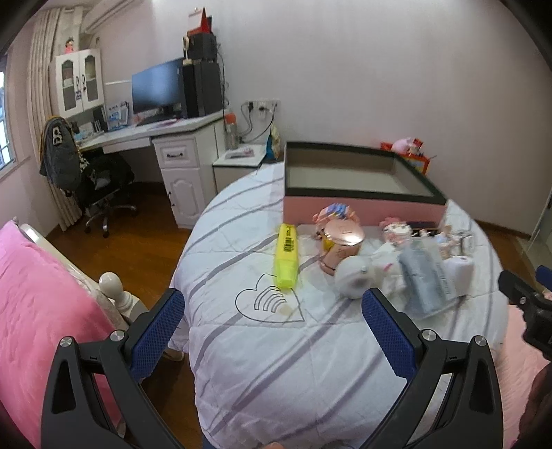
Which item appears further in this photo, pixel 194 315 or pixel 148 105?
pixel 148 105

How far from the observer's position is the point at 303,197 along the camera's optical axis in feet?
0.932

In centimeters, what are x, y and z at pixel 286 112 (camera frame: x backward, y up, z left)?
(-133.8, 77.0, -7.7)

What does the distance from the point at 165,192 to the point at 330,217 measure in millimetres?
1979

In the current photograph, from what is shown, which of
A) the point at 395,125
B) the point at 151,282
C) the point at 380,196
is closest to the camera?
the point at 380,196

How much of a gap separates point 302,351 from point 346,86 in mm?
1488

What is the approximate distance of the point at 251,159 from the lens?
1.278 metres

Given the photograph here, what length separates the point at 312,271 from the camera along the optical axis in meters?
0.237

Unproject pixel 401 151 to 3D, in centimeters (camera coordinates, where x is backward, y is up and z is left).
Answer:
(-116.3, 47.6, -81.6)

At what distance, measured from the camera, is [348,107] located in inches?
48.49

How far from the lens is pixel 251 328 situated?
0.591 ft

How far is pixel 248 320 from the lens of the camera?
7.36 inches

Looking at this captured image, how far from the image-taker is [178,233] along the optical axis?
1379mm

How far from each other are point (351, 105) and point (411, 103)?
0.456 metres

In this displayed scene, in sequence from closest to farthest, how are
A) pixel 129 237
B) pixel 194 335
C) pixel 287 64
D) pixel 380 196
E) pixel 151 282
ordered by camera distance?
pixel 194 335 → pixel 380 196 → pixel 151 282 → pixel 287 64 → pixel 129 237

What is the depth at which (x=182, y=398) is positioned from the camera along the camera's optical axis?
570 mm

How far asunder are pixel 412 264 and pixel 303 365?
14.7 cm

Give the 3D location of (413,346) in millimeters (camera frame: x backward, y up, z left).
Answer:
(-58, -46, -52)

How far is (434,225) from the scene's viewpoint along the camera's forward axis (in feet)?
0.943

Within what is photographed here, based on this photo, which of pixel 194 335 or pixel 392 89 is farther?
pixel 392 89

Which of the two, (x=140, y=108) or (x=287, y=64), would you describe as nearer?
(x=287, y=64)

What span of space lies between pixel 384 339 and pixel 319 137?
59.00 inches

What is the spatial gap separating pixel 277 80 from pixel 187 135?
71.5 cm
